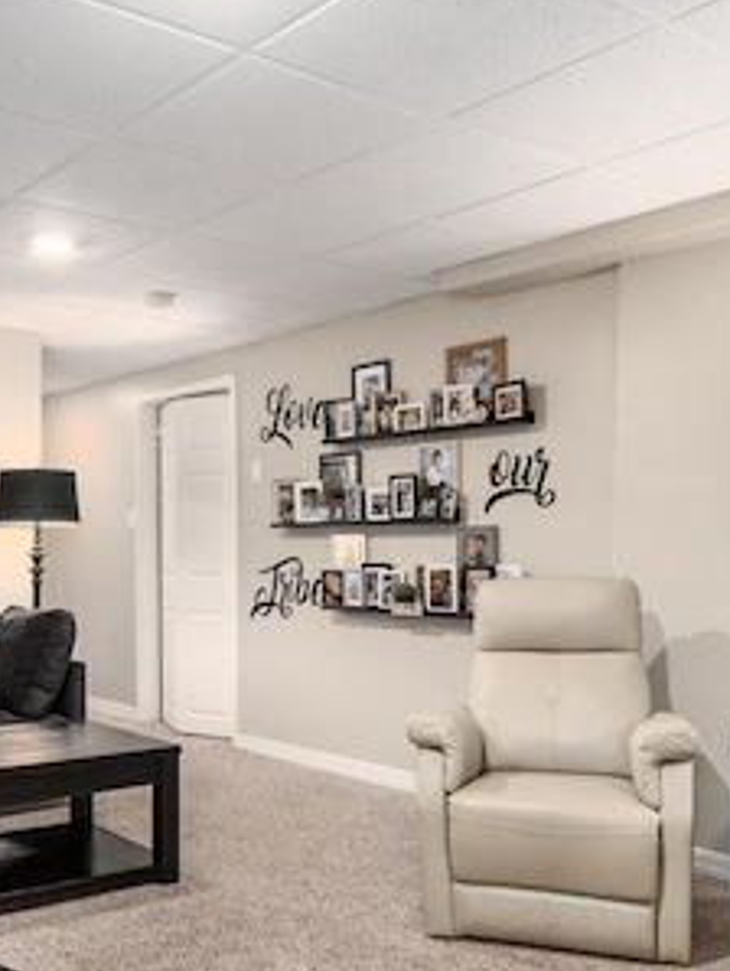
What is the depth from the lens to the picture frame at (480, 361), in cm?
475.4
